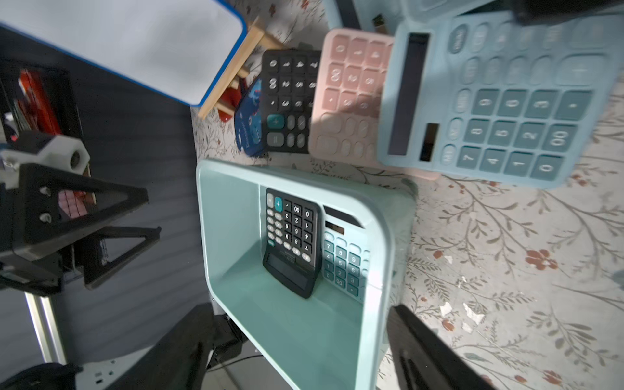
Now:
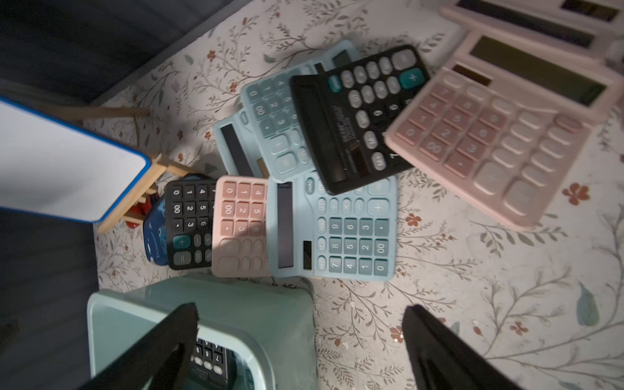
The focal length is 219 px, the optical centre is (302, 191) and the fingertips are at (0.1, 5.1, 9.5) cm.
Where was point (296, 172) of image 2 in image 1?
[448, 8]
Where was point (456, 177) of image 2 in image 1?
out of view
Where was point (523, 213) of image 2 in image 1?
out of view
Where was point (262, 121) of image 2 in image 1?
out of view
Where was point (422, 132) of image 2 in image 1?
out of view
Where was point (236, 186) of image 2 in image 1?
[349, 43]
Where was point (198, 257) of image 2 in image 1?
[291, 141]
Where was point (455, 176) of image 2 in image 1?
out of view
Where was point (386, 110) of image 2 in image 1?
out of view
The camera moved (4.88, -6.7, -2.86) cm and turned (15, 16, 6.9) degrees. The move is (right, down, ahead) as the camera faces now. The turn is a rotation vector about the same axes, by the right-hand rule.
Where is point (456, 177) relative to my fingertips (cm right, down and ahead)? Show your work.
Match in image 1: out of view, so can't triangulate
Estimated depth ≈ 16.9 cm
Right of the camera = (x − centre x) × depth ÷ focal length = (456 − 302) × 16.9 ÷ 219 = 11.9 cm
Down from the camera = (y − centre y) × depth ÷ focal length = (177 − 191) × 16.9 ÷ 219 = -1.1 cm
From the fingertips = (right, down, depth) − fingertips = (11.9, -1.1, 16.9) − (0.1, 5.1, 9.5) = (11.8, -6.2, 7.4) cm
Between the fingers? no
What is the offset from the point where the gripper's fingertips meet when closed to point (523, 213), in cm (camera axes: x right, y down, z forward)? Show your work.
Match in image 1: out of view, so can't triangulate
Estimated depth ≈ 15.3 cm
Right of the camera = (x − centre x) × depth ÷ focal length = (523 − 302) × 15.3 ÷ 219 = 15.4 cm
Down from the camera = (y − centre y) × depth ÷ focal length = (213 − 191) × 15.3 ÷ 219 = 1.5 cm
From the fingertips = (right, down, depth) − fingertips = (15.4, 1.5, 15.3) − (0.1, 5.1, 9.5) = (15.3, -3.6, 5.8) cm
Between the fingers? no
